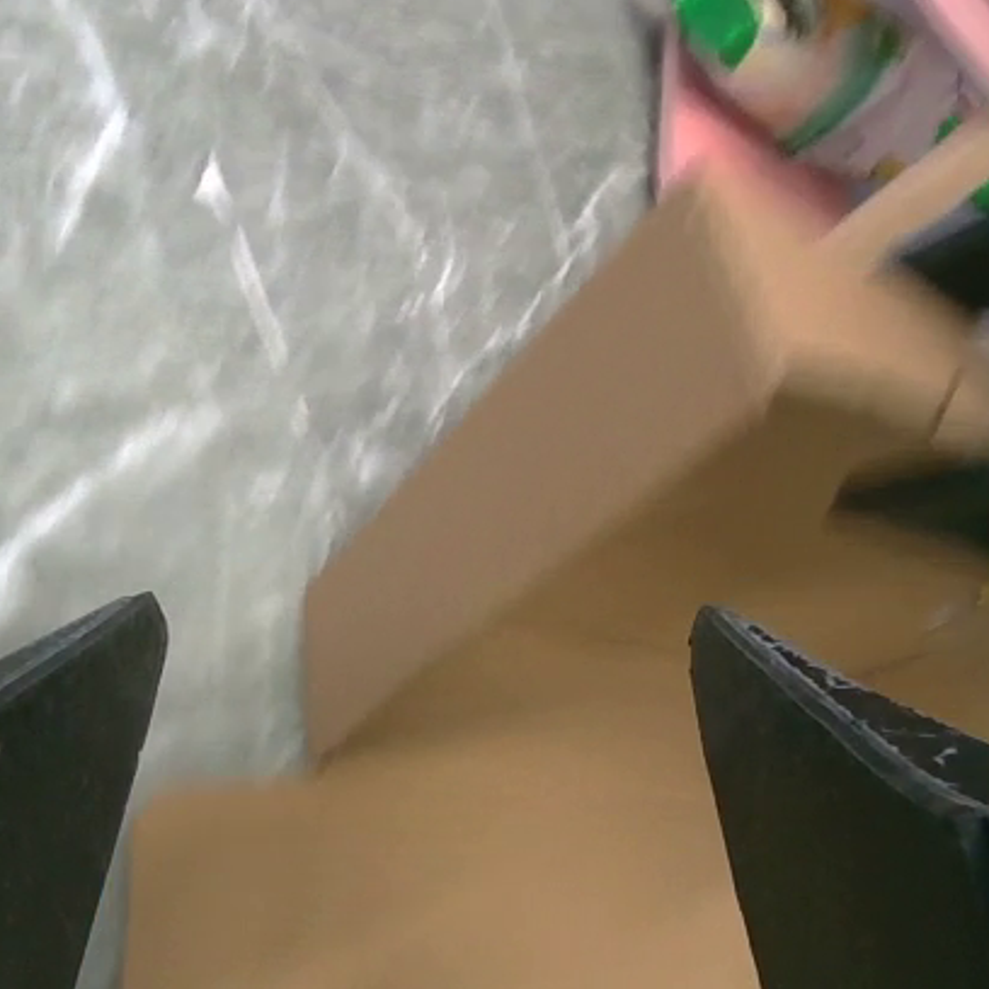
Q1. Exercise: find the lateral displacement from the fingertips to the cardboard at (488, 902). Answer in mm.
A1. 15 millimeters right.

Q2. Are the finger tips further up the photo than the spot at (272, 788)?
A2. Yes.

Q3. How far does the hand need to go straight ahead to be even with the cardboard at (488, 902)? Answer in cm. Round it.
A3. 1 centimeter.

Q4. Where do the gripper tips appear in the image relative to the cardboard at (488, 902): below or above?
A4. The gripper tips appear above the cardboard at (488, 902) in the image.

